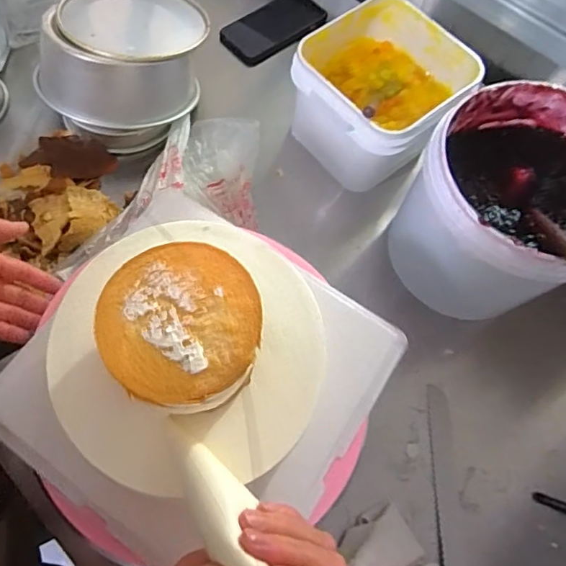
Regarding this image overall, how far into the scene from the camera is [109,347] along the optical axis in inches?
11.72

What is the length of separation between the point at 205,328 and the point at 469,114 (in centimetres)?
41.0

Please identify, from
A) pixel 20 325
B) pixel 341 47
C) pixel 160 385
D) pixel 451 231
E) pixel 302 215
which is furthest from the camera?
pixel 302 215

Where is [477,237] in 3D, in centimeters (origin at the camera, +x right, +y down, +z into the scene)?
(16.9, -4.2, 49.6)

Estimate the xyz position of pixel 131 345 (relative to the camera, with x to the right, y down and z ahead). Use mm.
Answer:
(-88, 36, 301)

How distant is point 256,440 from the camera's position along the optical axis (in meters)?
0.366

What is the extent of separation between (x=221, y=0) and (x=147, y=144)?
32.7 cm

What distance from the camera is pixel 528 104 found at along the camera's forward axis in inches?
22.90

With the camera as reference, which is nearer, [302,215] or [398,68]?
[398,68]

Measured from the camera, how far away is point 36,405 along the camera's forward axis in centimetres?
41.7

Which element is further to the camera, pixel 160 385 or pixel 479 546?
pixel 479 546

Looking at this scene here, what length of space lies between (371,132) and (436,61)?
172 mm

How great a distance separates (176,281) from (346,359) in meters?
0.196

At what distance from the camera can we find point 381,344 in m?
0.477

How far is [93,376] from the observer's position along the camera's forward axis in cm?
36.5

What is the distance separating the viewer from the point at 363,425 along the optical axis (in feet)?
1.558

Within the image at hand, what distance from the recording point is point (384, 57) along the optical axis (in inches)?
27.63

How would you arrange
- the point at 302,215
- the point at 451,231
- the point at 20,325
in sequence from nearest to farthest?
the point at 20,325 < the point at 451,231 < the point at 302,215

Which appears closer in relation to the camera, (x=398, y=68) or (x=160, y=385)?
(x=160, y=385)

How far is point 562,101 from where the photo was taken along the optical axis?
22.45 inches

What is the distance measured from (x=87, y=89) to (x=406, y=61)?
0.399m

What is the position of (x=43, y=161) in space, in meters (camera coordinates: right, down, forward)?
(-0.304, -0.154, 0.636)

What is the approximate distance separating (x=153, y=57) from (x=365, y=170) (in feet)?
0.967
